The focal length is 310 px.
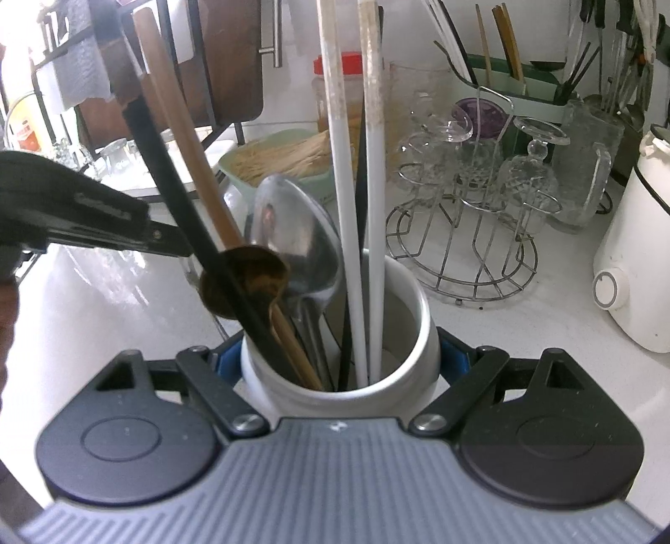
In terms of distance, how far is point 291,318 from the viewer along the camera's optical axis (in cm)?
9.7

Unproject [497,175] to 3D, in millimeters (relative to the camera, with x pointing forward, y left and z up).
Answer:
(291, -168, 87)

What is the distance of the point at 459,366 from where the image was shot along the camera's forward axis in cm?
9.7

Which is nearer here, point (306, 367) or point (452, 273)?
point (306, 367)

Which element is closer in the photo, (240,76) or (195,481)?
(195,481)

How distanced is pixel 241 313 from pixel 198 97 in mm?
425

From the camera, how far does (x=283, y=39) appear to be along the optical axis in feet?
1.237

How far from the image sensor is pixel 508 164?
27.6 cm

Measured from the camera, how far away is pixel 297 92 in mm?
444

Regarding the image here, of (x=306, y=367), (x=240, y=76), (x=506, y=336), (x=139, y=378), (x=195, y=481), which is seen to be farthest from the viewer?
(x=240, y=76)

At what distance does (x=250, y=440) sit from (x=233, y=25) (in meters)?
0.473

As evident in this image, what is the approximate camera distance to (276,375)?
0.087m

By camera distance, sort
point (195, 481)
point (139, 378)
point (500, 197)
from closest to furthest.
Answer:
point (195, 481) → point (139, 378) → point (500, 197)

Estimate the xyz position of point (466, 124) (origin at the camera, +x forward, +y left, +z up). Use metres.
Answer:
(0.245, -0.115, 0.120)

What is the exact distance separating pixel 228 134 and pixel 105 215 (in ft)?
1.541

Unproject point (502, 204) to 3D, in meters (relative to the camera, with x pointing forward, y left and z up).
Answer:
(0.303, -0.179, 0.058)

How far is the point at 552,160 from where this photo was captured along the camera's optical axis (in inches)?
9.85

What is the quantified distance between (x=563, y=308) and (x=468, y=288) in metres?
0.106

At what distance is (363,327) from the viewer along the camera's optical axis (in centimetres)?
10.2

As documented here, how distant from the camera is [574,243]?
0.307 meters

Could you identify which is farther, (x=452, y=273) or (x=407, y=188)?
(x=407, y=188)

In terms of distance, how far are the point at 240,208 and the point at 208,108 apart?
161 mm

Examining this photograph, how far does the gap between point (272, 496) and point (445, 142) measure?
292mm
